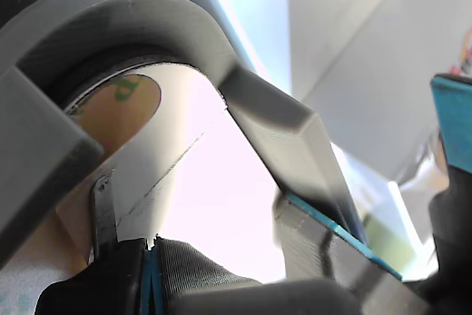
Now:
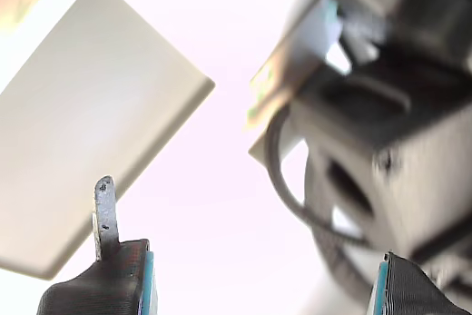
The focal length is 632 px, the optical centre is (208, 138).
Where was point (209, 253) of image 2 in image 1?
out of view
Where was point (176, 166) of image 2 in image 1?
out of view
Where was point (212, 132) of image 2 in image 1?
out of view
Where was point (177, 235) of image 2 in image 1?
out of view
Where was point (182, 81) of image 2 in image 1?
out of view
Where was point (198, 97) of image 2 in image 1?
out of view
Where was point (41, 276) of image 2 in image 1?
out of view
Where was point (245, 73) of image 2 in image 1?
out of view
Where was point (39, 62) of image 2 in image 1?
out of view
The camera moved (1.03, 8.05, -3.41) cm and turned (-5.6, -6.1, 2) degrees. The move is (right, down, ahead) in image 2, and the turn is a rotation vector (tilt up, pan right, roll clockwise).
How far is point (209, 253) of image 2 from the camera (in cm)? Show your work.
Match in image 1: out of view, so can't triangulate
Depth by eye ≈ 30.8 cm
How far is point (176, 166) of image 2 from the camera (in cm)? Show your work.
Match in image 1: out of view, so can't triangulate
Depth by eye ≈ 24.7 cm
